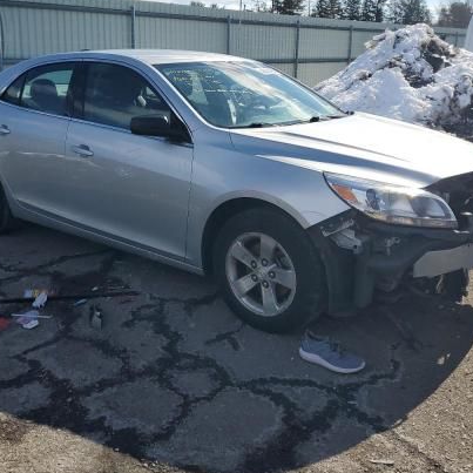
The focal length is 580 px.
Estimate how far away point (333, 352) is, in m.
3.43
